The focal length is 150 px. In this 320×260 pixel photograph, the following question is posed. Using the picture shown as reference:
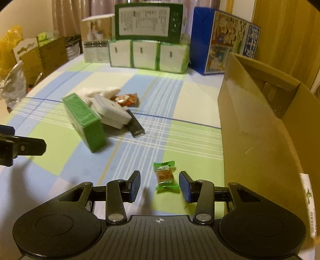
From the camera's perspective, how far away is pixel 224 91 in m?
0.28

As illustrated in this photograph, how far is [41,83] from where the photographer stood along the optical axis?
0.39 metres

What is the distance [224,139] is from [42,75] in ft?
4.12

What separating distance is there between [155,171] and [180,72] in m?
0.34

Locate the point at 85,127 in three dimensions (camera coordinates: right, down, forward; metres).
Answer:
(-0.102, -0.015, 0.188)

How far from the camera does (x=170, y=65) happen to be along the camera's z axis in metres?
0.41

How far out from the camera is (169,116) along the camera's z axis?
291 mm

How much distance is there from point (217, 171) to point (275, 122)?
13.4cm

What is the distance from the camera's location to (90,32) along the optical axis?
387 millimetres

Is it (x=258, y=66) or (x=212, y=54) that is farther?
(x=212, y=54)

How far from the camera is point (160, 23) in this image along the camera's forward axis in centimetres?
32.8

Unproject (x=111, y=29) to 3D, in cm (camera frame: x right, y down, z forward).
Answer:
(-16.1, -36.1, 38.1)

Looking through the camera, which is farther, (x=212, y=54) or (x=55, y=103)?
(x=212, y=54)

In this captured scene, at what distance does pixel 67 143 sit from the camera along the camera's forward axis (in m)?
0.23

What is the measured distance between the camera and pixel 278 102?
0.28 meters

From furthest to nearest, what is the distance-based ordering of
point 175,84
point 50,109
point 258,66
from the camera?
point 175,84
point 50,109
point 258,66

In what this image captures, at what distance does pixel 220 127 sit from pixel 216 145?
0.05 m
